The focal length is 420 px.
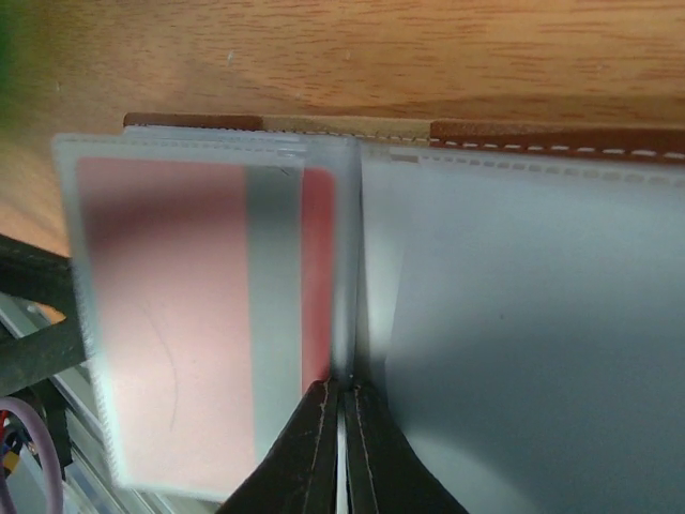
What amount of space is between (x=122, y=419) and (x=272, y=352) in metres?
0.05

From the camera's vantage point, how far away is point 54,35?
154 mm

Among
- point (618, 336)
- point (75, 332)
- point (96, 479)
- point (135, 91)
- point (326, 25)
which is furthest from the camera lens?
point (96, 479)

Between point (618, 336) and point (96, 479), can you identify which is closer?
point (618, 336)

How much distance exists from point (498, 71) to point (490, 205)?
2.1cm

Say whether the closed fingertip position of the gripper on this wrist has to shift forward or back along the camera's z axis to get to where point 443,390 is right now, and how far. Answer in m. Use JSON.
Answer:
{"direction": "back", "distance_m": 0.017}

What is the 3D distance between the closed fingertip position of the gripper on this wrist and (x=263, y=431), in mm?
21

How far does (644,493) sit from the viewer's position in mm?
63

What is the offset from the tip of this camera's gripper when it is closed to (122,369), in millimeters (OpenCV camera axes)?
(-53, -6, 6)

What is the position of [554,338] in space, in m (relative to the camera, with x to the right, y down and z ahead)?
(0.033, 0.013, 0.065)

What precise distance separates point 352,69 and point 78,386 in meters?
0.25

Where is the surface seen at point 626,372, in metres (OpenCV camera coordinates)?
(0.042, 0.017, 0.061)

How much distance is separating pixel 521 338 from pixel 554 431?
0.054 ft

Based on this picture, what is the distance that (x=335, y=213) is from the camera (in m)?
0.08

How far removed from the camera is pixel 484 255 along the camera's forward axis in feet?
0.22

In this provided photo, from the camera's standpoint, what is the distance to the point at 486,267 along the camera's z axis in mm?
68

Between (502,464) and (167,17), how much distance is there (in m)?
0.13

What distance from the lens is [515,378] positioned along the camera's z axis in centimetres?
7.0

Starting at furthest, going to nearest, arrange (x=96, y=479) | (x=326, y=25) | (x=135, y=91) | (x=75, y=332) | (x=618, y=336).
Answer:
(x=96, y=479), (x=135, y=91), (x=75, y=332), (x=326, y=25), (x=618, y=336)

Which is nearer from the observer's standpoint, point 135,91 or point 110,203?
point 110,203

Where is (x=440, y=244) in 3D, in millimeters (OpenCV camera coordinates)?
(17, -2, 72)

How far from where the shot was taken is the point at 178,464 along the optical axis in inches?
4.24

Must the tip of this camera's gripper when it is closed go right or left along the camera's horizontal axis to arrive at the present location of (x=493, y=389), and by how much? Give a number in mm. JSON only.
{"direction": "right", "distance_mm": 26}

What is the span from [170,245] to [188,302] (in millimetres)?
13

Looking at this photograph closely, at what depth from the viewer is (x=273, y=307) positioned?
3.48 inches

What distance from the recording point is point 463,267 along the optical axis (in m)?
0.07

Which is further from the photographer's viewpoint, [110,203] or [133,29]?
[133,29]
